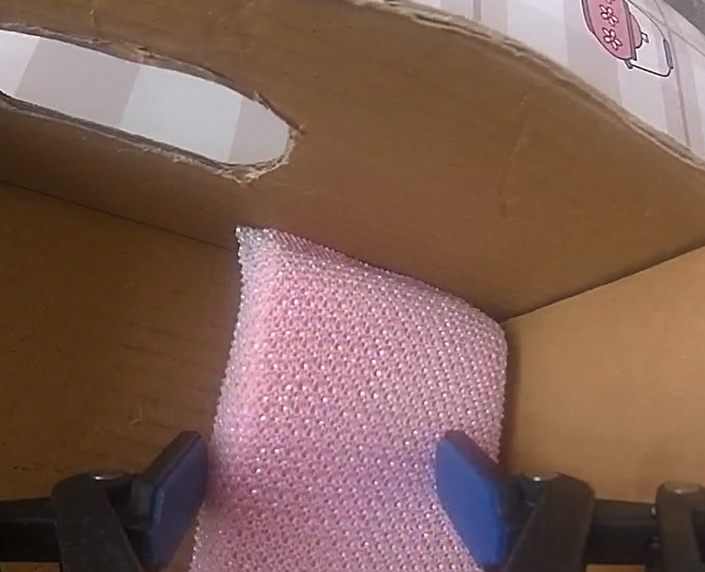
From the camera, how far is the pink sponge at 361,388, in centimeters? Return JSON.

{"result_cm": 16.1}

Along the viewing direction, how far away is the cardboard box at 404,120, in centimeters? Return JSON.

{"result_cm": 12.2}

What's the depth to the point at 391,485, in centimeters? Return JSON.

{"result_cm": 15.8}

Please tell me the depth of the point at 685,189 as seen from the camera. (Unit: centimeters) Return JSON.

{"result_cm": 12.4}

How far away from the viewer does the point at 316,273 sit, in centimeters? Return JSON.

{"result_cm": 16.4}

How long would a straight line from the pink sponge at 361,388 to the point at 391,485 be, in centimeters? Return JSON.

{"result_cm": 2.6}

